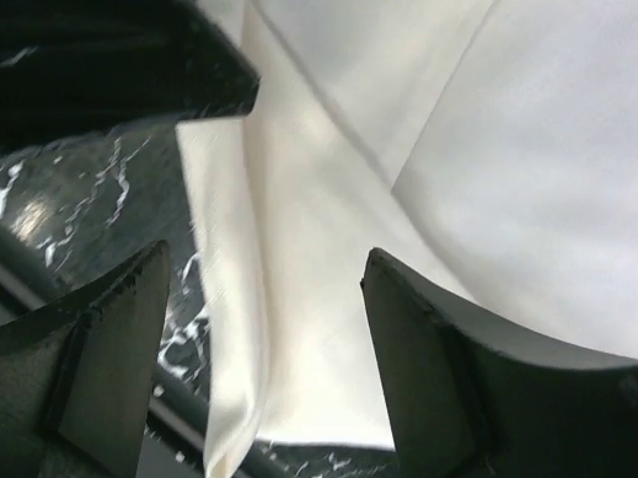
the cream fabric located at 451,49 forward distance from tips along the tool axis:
7.5 cm.
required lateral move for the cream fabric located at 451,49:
Right.
